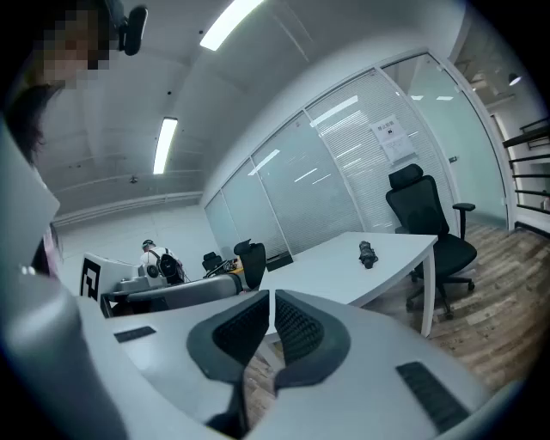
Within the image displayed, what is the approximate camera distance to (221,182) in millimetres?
2442

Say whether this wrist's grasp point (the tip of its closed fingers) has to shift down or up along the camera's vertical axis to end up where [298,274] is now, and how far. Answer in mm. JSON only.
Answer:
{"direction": "down", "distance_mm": 295}

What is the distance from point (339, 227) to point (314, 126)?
1.235 metres

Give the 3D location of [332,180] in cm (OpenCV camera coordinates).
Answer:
(64.4, -46.9, 136.9)

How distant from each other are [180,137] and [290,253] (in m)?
3.032

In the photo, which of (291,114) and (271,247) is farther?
(271,247)

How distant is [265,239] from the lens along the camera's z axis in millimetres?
2104

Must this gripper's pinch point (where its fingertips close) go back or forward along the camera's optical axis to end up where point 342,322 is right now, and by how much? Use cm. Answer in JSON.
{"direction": "back", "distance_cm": 4.7}

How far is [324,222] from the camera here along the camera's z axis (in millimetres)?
1523

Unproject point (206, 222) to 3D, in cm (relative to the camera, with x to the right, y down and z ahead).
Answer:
(-172.5, 2.1, 304.7)

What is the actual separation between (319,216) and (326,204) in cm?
17.7

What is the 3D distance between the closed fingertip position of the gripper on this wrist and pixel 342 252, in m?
0.906

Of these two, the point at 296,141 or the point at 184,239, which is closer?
the point at 296,141

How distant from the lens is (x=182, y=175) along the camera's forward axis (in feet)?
9.297

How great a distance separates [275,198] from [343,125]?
4.126 feet

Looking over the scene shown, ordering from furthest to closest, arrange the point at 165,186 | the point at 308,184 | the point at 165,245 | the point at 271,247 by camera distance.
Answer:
the point at 165,186, the point at 165,245, the point at 271,247, the point at 308,184

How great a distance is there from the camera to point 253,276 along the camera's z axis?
1445 millimetres

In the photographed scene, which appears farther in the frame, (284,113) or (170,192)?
(170,192)

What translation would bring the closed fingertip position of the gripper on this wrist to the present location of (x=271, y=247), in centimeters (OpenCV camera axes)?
(-4.6, 37.6, 195.8)

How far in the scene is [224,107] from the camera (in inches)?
73.49

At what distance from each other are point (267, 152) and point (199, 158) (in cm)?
209.2

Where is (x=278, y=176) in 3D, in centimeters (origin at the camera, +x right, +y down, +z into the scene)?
(3.7, -62.1, 174.6)

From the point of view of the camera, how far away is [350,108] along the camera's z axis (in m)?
1.040

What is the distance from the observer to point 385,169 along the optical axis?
1.026 m

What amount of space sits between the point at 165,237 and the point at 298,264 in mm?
2968

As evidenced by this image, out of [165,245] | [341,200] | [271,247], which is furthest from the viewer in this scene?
[165,245]

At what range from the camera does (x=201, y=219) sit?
9.805 ft
